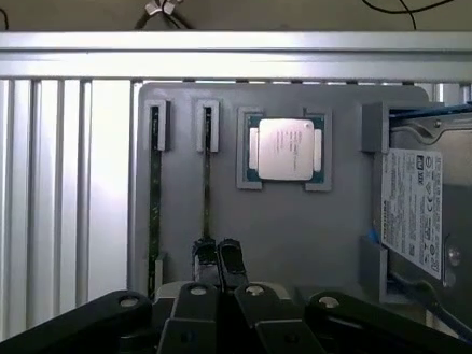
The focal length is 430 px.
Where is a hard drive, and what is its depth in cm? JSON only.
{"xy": [447, 221], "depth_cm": 19.5}
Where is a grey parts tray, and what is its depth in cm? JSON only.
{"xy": [300, 230], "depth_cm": 30.0}
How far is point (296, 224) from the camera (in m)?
0.300
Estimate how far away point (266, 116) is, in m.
0.296
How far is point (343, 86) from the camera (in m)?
0.301
